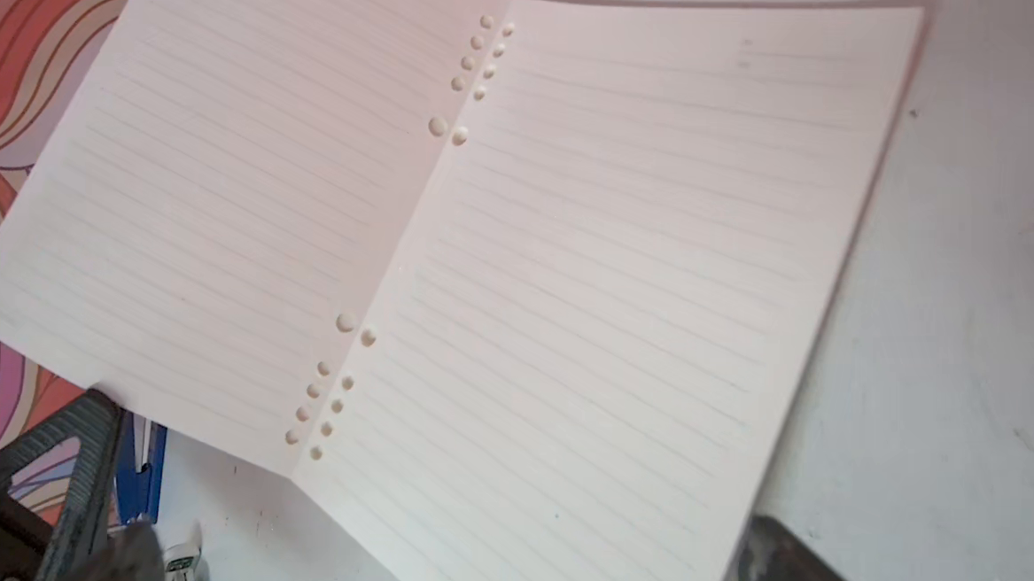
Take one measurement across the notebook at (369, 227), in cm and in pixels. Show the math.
Real size ~ 28.8 cm
Endpoints: (68, 109), (792, 393)
Size in the image = sqrt((792 - 68)**2 + (393 - 109)**2) = 778 px
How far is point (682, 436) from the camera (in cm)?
18.7
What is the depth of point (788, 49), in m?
0.18
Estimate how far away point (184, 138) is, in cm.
25.2
